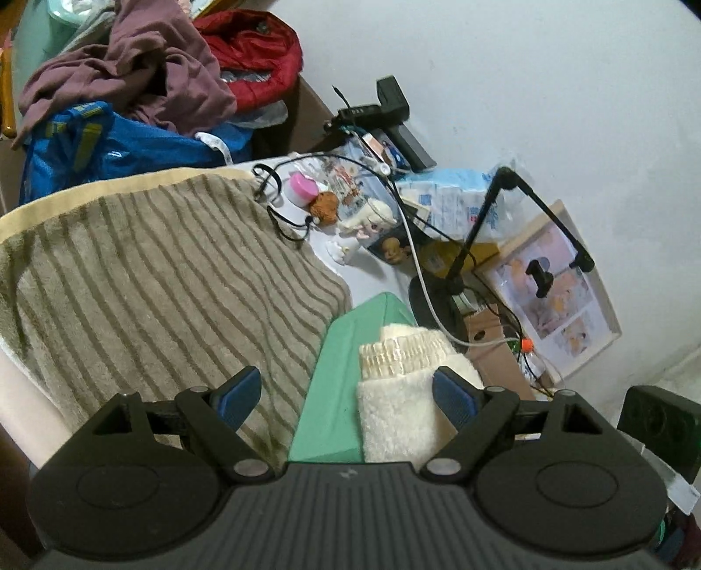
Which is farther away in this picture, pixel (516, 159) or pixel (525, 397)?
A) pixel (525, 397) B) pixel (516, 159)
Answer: A
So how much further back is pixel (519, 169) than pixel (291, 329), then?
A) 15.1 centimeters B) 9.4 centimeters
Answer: A
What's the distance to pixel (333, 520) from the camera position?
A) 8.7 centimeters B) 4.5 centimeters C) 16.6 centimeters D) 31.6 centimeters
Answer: B
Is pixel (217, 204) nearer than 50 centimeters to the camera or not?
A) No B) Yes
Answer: B
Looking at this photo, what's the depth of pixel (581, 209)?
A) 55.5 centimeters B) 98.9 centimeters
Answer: A
